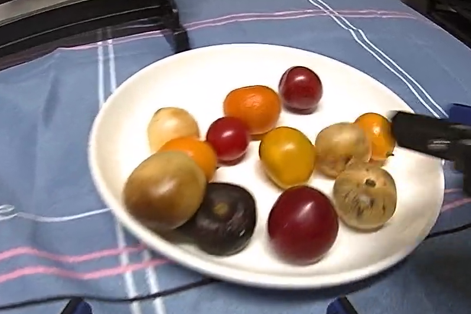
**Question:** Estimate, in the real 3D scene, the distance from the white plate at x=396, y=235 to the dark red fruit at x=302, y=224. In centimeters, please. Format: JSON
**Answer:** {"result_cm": 7.0}

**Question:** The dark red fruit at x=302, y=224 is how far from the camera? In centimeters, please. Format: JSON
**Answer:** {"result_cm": 18.3}

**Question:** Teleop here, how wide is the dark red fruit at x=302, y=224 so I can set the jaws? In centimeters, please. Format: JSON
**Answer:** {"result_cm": 3.9}

